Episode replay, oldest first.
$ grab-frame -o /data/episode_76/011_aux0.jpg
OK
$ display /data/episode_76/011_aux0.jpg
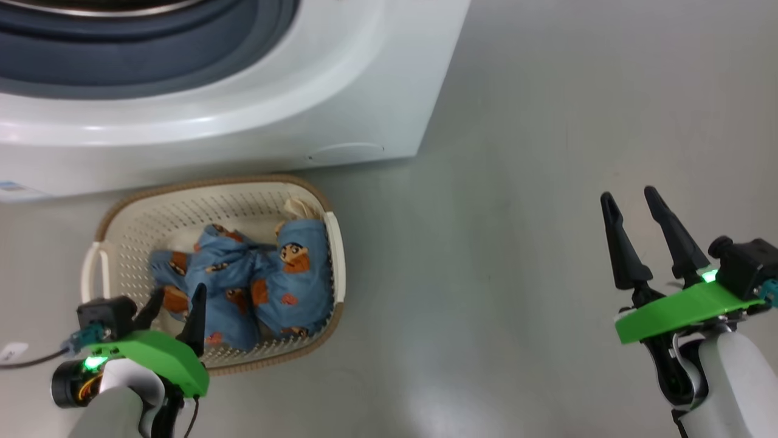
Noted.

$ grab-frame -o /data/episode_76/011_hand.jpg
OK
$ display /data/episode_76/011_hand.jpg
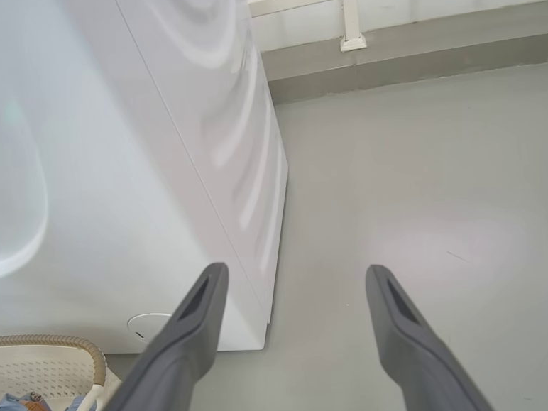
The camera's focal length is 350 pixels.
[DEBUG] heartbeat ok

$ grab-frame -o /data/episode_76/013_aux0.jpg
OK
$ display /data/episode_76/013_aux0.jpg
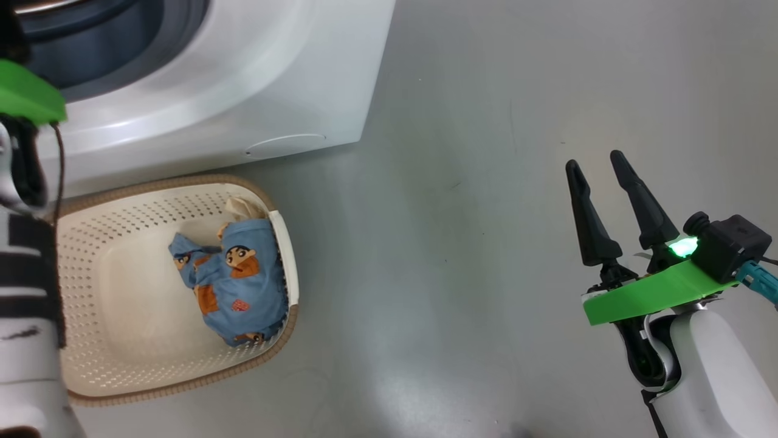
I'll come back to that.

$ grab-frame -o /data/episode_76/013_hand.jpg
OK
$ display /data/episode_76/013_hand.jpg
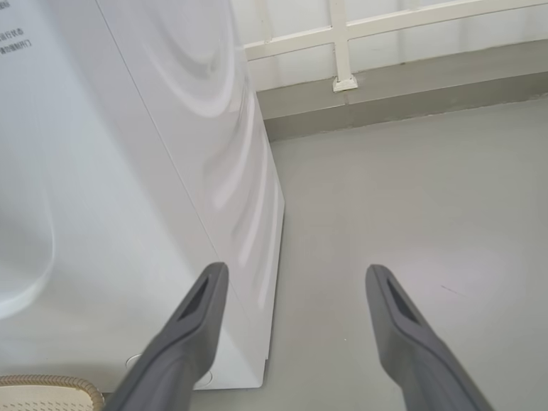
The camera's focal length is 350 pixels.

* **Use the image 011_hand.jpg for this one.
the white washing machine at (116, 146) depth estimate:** 24 cm
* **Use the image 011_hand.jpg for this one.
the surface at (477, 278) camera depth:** 47 cm
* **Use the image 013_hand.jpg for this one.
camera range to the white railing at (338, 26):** 93 cm
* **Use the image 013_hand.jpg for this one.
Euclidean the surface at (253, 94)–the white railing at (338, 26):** 48 cm
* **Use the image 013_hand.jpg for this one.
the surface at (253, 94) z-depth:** 61 cm
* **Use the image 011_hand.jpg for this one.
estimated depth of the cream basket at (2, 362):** 45 cm
